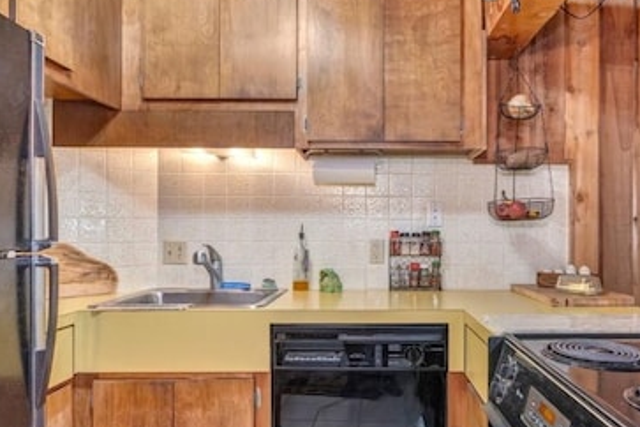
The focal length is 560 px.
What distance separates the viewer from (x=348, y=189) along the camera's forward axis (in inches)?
101

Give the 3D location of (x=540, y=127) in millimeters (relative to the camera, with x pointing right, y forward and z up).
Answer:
(995, 2428, 384)

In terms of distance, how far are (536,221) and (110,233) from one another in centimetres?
189

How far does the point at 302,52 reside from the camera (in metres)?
2.26

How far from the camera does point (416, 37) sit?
2221 millimetres

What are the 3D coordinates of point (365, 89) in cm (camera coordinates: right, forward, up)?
(19, 223, 49)

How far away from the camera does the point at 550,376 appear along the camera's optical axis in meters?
1.00

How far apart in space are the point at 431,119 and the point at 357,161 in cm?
39

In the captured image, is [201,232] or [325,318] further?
[201,232]

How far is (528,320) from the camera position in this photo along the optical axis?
1576 millimetres

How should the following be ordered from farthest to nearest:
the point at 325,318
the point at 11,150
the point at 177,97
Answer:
the point at 177,97
the point at 325,318
the point at 11,150

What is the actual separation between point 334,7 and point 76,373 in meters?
1.65

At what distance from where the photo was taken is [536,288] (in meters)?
2.24

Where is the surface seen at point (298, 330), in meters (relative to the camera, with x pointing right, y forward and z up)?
(-0.07, 1.97, -0.42)

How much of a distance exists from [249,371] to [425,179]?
3.83 ft

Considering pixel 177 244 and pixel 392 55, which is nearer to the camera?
pixel 392 55

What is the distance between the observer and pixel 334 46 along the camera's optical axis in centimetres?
225

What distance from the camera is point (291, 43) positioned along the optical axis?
2267 millimetres

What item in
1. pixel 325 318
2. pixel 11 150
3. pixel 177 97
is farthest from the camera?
pixel 177 97

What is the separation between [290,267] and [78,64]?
116 centimetres

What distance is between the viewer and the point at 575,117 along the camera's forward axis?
7.88 feet

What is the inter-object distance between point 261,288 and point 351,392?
0.77 m

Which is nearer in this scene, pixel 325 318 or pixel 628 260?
pixel 325 318
